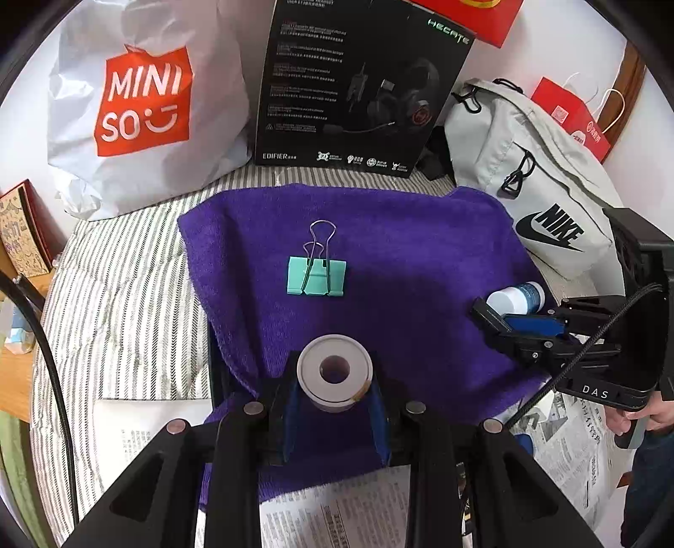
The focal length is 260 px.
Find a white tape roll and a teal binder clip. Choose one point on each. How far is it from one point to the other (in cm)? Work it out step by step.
White tape roll: pixel (333, 366), depth ≈ 10.5 cm
Teal binder clip: pixel (310, 275), depth ≈ 18.4 cm
Gap across the image ≈ 4.6 cm
Depth gap = 18.4 − 10.5 = 7.9 cm
Distance = √(gap across the image² + depth gap²) = √(4.6² + 7.9²) = 9.1 cm
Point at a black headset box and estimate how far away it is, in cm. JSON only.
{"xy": [359, 79], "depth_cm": 19.6}
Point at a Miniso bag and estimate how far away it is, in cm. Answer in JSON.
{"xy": [162, 135], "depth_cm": 14.0}
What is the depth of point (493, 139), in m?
0.236
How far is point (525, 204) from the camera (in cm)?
25.9
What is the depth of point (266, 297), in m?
0.182
